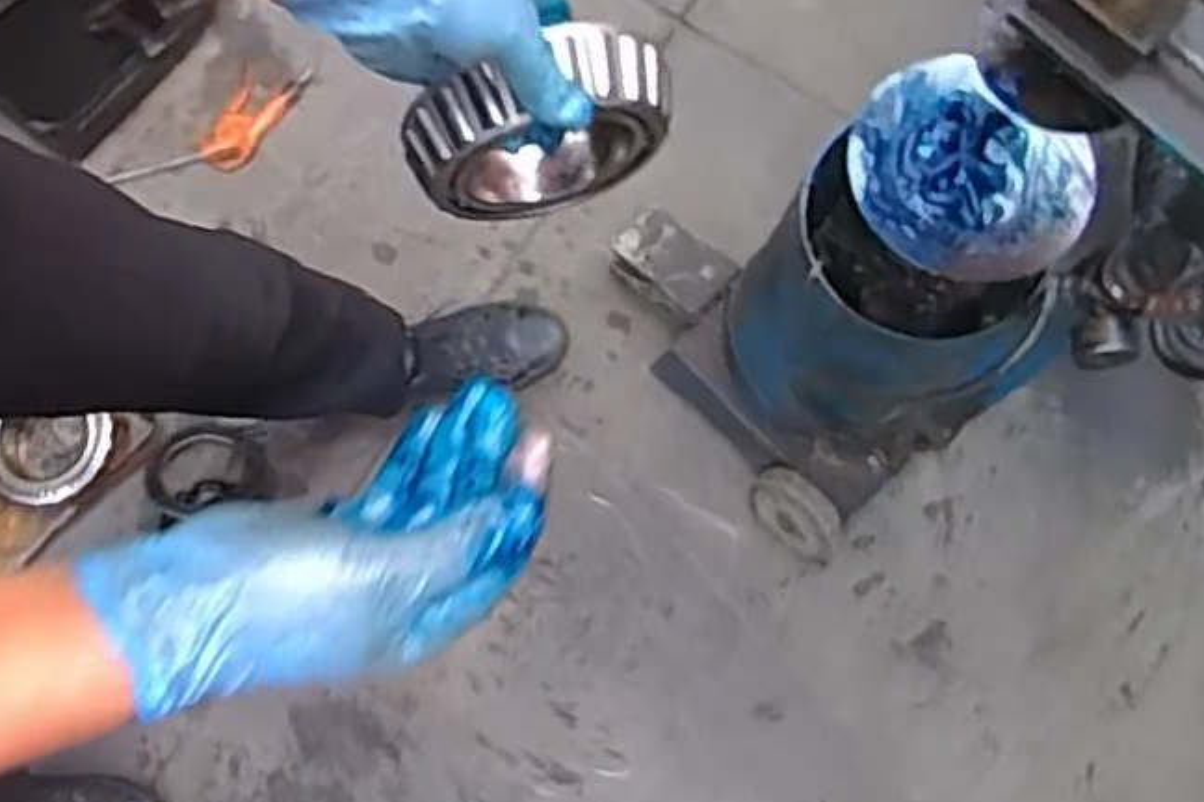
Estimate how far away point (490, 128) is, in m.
0.57
